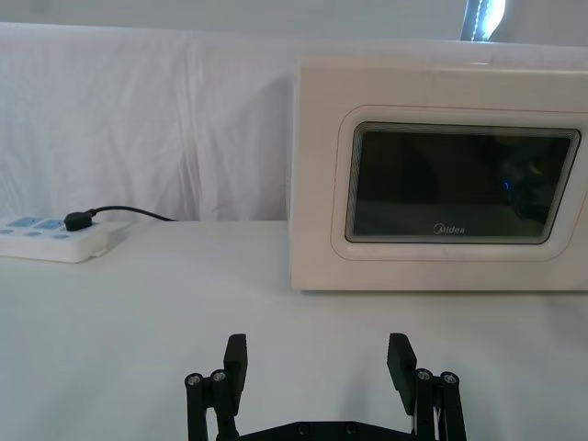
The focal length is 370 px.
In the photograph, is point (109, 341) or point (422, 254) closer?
point (109, 341)

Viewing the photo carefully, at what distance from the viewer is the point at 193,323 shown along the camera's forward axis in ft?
1.215

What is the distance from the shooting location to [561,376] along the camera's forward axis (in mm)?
316

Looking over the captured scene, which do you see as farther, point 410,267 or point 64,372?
point 410,267

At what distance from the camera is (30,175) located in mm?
637

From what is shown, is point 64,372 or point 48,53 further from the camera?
point 48,53

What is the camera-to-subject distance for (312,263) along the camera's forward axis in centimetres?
40.7

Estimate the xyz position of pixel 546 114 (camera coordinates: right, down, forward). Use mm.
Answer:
(239, -102, 346)

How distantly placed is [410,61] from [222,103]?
375mm

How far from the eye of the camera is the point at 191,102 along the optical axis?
0.616 meters

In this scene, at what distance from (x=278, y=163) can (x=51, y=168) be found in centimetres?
40.0

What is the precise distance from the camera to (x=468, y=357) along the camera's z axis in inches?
13.10

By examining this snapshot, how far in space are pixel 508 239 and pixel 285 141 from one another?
391 millimetres

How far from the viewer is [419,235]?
1.316ft

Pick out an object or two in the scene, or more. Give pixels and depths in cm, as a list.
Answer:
- white power strip (50, 241): 46.6 cm
- door (465, 184): 38.0 cm

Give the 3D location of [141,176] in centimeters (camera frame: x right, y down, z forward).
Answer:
(-27.9, -7.9, 65.3)

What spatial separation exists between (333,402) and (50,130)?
62.9 centimetres

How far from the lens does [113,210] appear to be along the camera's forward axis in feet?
2.126
